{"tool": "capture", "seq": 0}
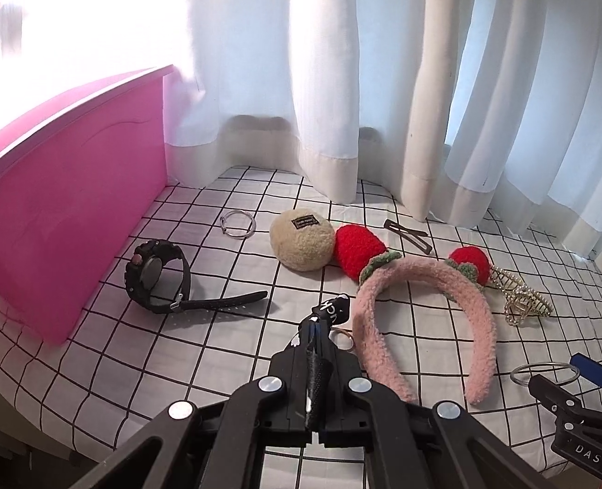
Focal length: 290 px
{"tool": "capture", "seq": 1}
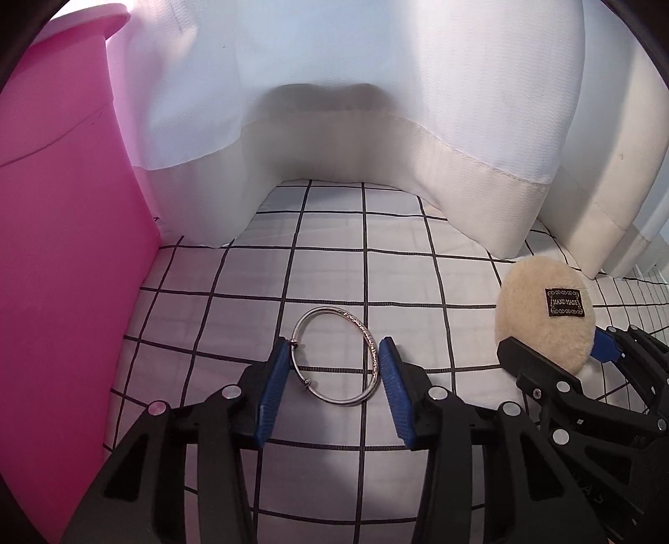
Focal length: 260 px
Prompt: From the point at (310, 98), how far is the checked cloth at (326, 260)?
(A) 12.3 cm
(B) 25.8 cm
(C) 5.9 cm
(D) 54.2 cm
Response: A

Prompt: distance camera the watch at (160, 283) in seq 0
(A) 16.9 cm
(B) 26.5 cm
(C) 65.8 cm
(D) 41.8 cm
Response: B

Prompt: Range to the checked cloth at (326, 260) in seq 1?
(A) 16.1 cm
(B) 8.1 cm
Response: A

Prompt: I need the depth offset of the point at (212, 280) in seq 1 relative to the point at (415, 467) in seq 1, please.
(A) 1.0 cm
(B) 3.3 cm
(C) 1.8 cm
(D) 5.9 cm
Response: D

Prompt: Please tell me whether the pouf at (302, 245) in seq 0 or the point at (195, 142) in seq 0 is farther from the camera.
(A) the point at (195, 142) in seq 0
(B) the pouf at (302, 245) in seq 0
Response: A

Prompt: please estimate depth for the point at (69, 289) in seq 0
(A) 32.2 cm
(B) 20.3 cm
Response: B

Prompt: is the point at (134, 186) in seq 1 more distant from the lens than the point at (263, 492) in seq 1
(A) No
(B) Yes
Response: B

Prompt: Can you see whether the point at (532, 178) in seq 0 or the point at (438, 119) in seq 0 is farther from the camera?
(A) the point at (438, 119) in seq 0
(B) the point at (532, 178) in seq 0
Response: B

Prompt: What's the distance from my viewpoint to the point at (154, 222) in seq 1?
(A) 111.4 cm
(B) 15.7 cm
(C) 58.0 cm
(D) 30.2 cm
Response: B

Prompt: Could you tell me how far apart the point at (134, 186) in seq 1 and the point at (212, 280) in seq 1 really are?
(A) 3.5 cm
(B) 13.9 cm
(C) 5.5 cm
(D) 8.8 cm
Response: D

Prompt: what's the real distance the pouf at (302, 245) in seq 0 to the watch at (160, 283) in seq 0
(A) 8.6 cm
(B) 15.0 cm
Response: B

